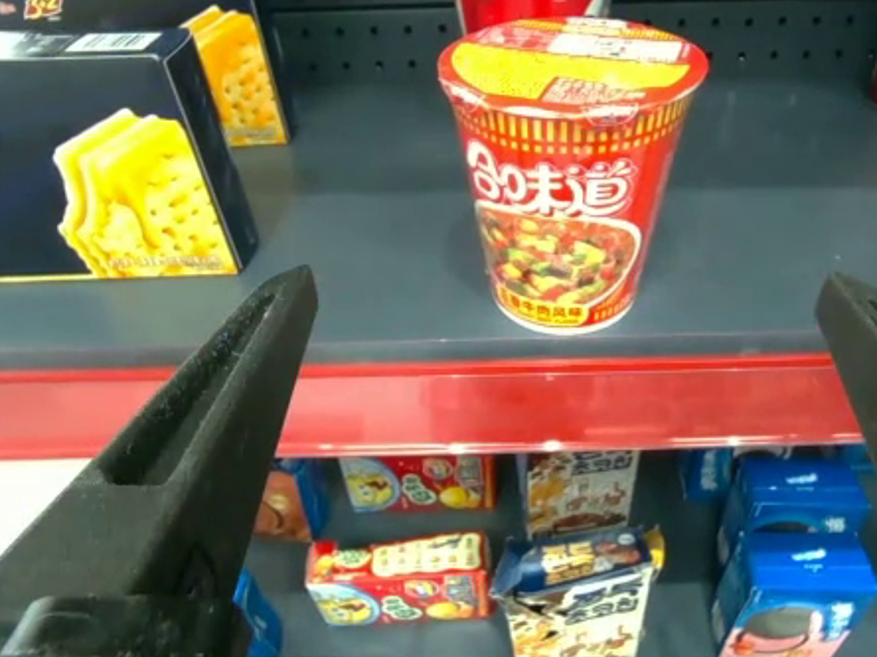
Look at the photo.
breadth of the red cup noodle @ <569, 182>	7.1cm
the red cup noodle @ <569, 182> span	11.2cm
